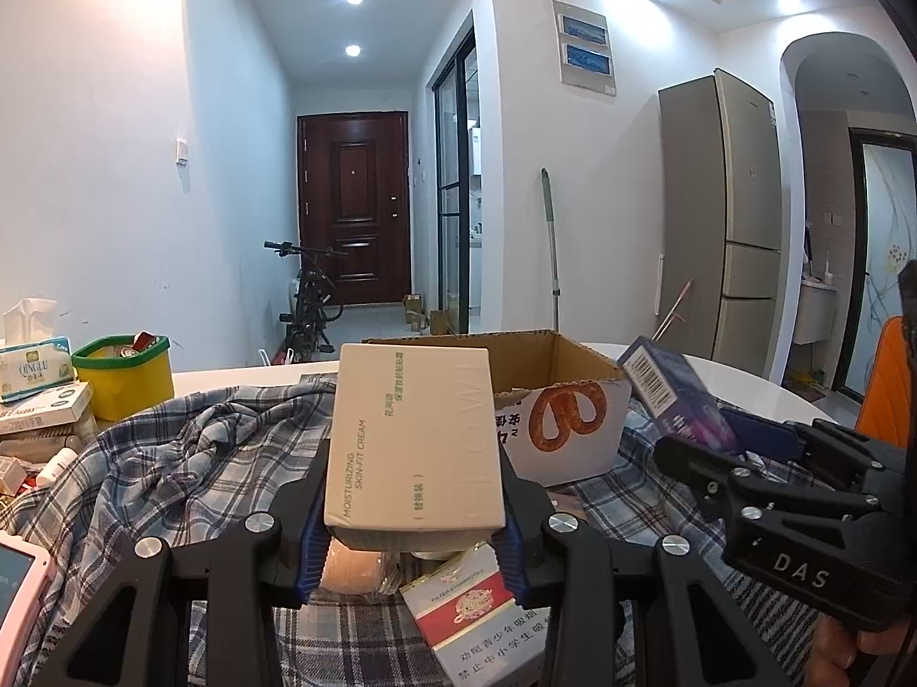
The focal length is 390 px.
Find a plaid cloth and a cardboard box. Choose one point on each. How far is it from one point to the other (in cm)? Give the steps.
Plaid cloth: pixel (188, 467), depth ≈ 28.6 cm
Cardboard box: pixel (412, 467), depth ≈ 8.8 cm
Gap across the image ≈ 20.7 cm
Depth gap = 28.6 - 8.8 = 19.8 cm
Straight-line distance = √(gap across the image² + depth gap²) = √(20.7² + 19.8²) = 28.6 cm
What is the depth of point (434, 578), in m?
0.181
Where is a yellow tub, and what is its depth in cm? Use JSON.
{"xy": [128, 384], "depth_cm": 37.4}
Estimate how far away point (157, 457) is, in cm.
29.0
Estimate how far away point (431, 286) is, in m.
3.546
